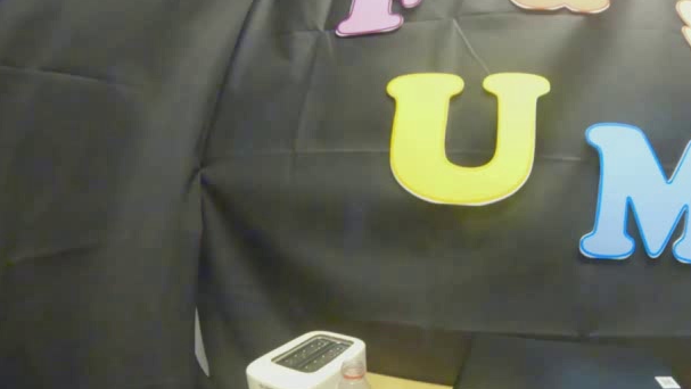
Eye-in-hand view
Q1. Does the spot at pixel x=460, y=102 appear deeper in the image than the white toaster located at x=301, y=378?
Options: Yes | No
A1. Yes

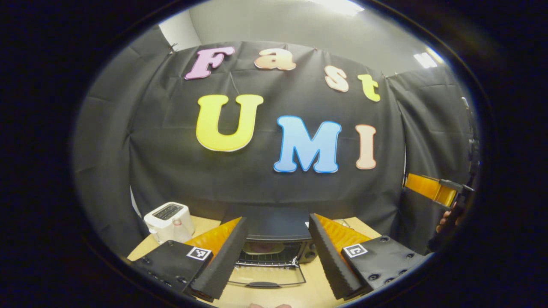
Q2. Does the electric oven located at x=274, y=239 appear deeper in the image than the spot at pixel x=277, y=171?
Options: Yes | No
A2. No

